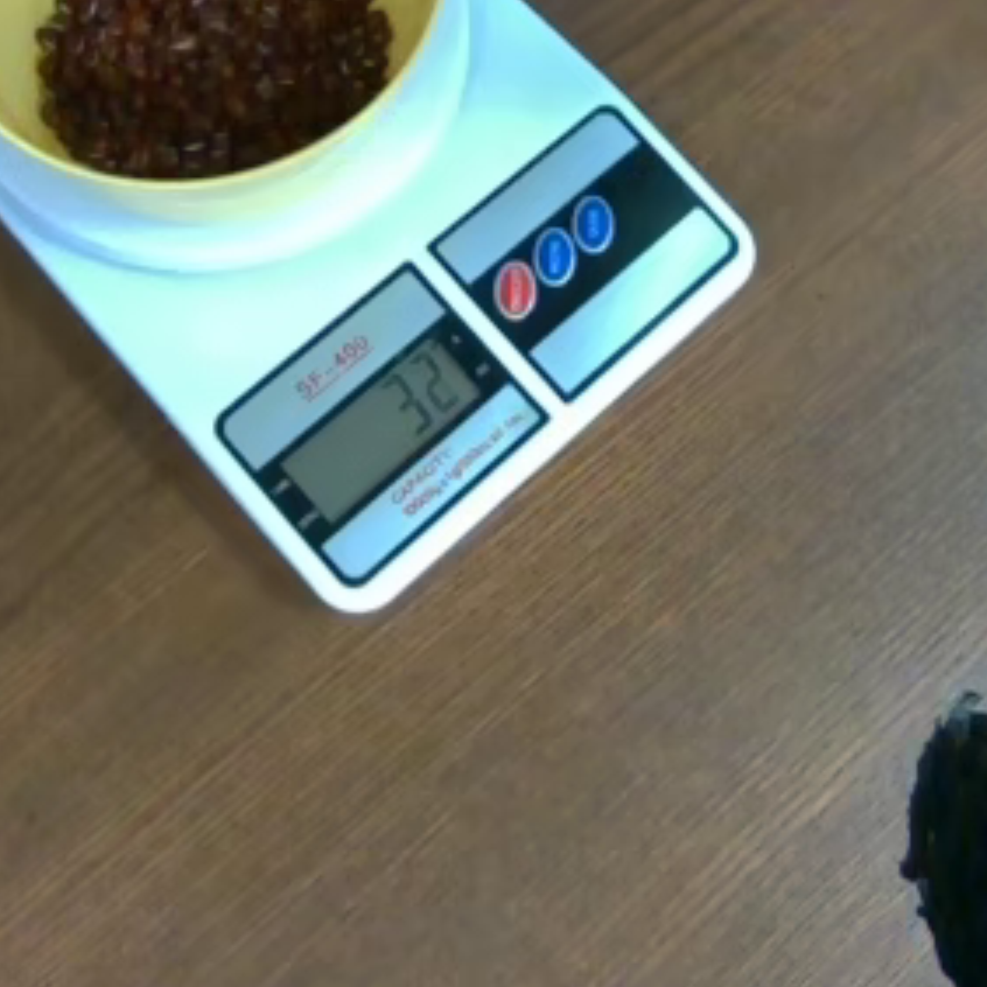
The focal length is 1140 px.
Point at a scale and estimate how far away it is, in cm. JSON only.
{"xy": [376, 372], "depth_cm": 29.4}
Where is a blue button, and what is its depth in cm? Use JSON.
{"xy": [593, 215], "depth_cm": 30.9}
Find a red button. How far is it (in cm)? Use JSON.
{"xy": [516, 278], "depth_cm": 30.3}
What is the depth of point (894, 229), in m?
0.330
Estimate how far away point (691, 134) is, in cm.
34.0
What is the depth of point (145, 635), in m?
0.292
